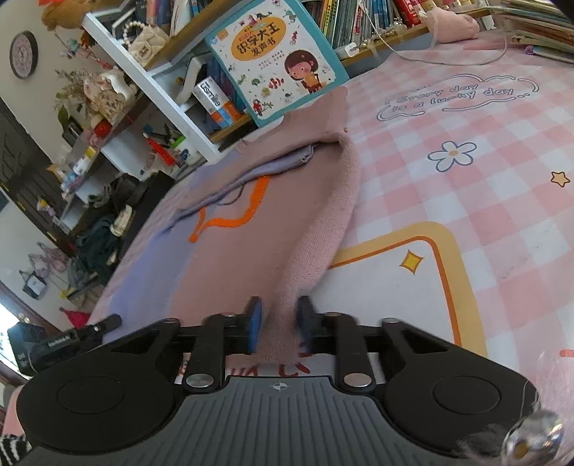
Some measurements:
deeper of pixel 233,165 and pixel 193,83 ... Pixel 193,83
deeper of pixel 79,123 and pixel 325,82 ... Pixel 79,123
deeper of pixel 205,268 and pixel 84,186 ... Pixel 84,186
pixel 79,285–pixel 233,165 distance ... 0.781 m
camera range to pixel 79,285 ... 0.762 m
